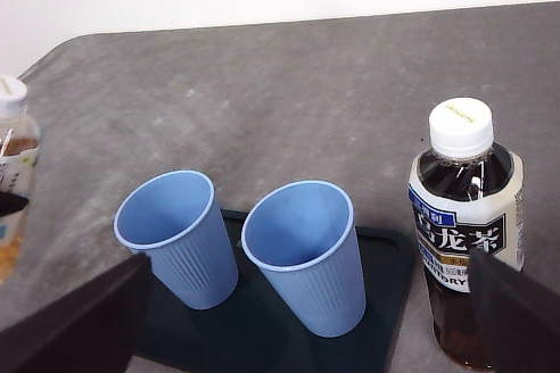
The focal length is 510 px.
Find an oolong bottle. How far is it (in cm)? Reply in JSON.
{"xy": [464, 230], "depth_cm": 26.7}
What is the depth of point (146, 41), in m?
0.918
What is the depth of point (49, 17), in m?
1.005
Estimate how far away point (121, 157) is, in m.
0.666
